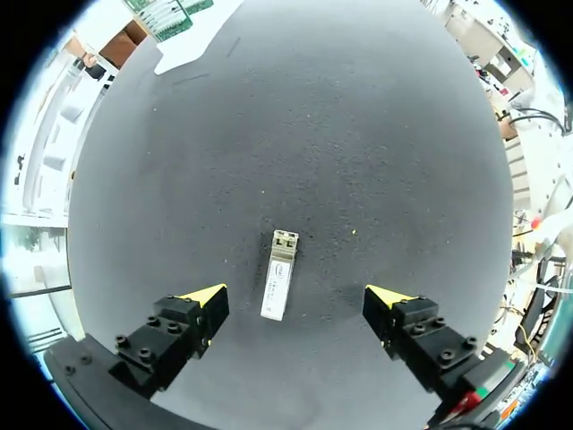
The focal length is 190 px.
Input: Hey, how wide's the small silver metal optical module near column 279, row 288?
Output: Close to 1.5 centimeters.
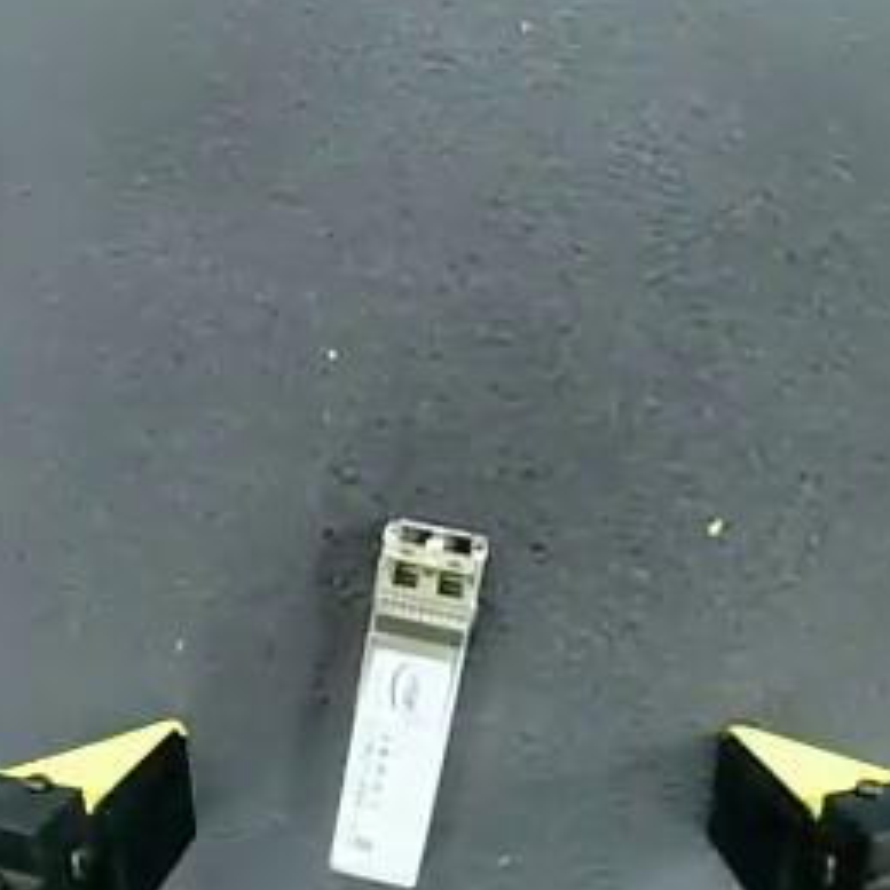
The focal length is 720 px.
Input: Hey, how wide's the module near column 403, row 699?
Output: Close to 1.4 centimeters.
